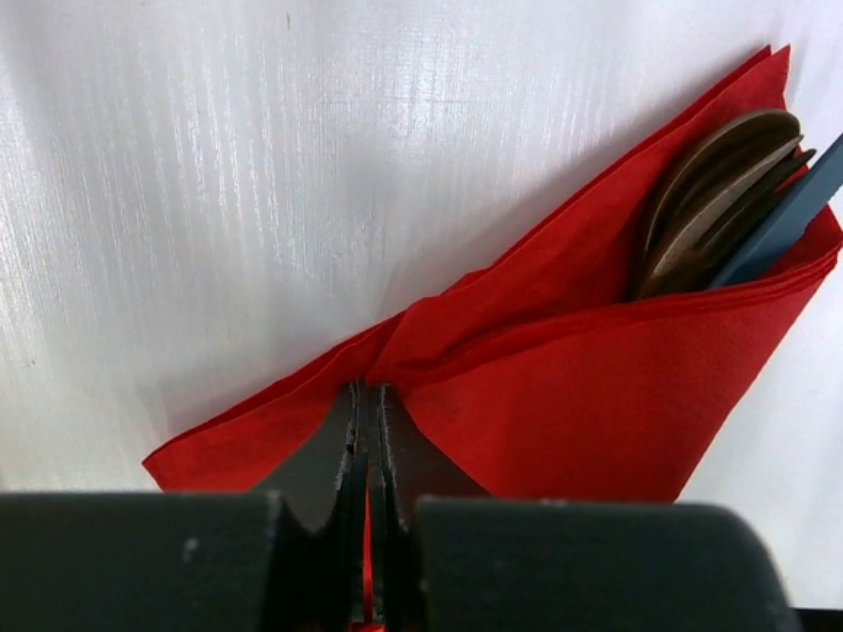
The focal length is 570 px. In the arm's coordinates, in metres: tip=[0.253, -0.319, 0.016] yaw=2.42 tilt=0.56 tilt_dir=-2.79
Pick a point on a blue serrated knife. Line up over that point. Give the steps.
Blue serrated knife: at (782, 227)
Spot straight below the gripper: (360, 393)
Gap right in the image ≈ 0.101 m
Gap up in the image ≈ 0.044 m
Image right, in the arm's axes = (cos(yaw), sin(yaw)) = (cos(2.42), sin(2.42)) = (-0.751, 0.661)
Image up, in the arm's axes = (-sin(yaw), cos(yaw)) = (-0.661, -0.751)
Move = gap right * image right + gap up * image up = 0.101 * (-0.751, 0.661) + 0.044 * (-0.661, -0.751) = (-0.105, 0.034) m
Goal = tip + move = (0.253, -0.319) + (-0.105, 0.034) = (0.148, -0.285) m
Distance to move = sqrt((-0.105)^2 + 0.034^2) = 0.110 m
Already lined up (within 0.02 m)? 0.110 >= 0.02, so no
